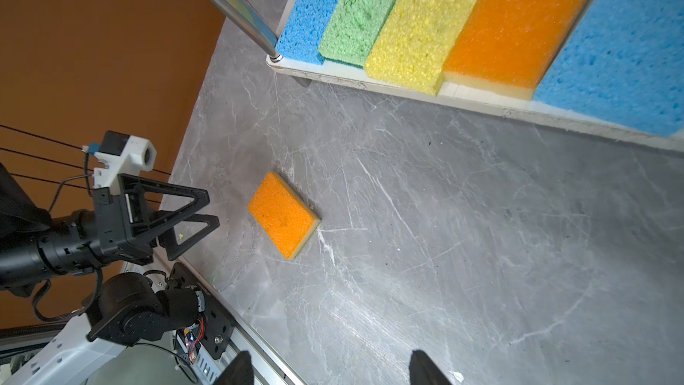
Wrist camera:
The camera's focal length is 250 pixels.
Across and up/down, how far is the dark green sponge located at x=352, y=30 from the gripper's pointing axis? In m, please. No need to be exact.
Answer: right by 0.03 m and up by 0.13 m
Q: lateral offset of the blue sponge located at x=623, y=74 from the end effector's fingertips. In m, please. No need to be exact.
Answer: right by 0.19 m
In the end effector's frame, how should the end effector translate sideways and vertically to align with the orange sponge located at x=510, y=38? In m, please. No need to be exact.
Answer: right by 0.14 m and up by 0.11 m
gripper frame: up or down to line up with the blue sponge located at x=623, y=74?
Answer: up
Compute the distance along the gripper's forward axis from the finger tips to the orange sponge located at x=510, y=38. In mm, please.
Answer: 162 mm
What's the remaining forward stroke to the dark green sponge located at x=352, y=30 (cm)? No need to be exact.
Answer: 26 cm
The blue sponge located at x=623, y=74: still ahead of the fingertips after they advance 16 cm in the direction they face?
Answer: no
